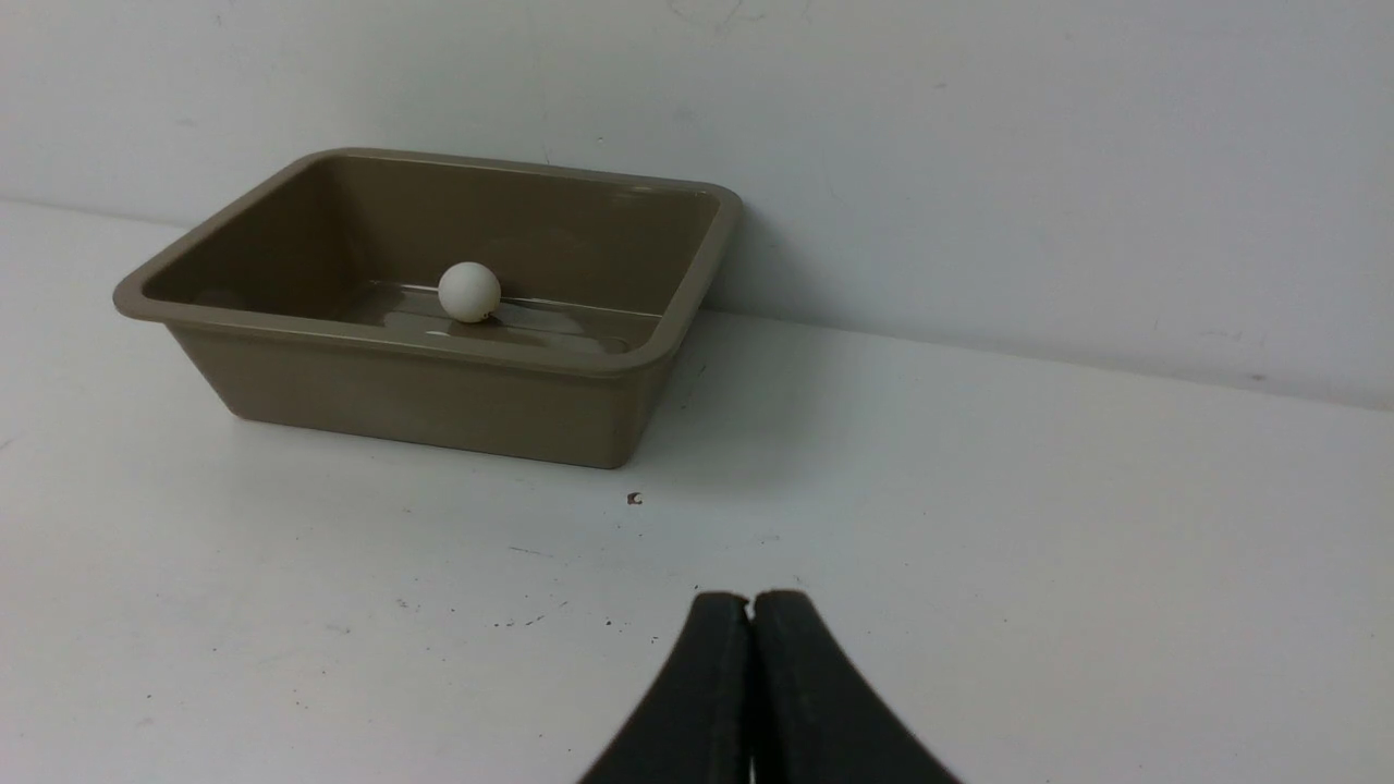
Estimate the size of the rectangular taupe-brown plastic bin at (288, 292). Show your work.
Real span: about 30.8 cm
Opposite edges: (139, 268), (686, 329)
Span in pixels = sqrt((686 - 139)^2 + (329 - 268)^2) = 550 px
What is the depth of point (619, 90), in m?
0.62
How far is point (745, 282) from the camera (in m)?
0.68
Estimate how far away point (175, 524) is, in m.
0.51
